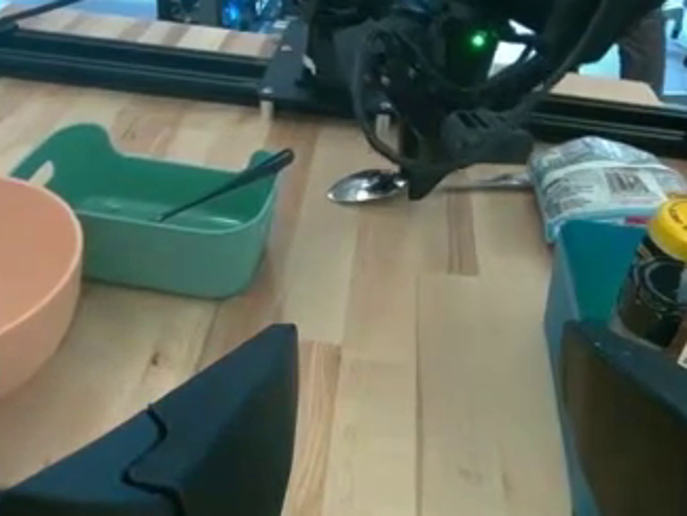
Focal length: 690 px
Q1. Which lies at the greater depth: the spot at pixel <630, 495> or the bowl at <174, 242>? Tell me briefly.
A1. It would be the bowl at <174, 242>.

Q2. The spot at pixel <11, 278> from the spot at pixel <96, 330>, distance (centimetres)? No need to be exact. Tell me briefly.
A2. That's roughly 5 cm.

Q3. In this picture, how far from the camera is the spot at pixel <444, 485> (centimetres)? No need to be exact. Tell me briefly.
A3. It's about 34 cm away.

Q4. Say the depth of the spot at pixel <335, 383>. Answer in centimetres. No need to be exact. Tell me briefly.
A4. Its depth is about 38 cm.

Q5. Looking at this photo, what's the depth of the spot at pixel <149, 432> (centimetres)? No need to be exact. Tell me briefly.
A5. Estimated at 7 cm.

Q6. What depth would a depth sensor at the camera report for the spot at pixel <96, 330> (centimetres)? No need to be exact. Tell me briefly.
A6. Its depth is about 40 cm.

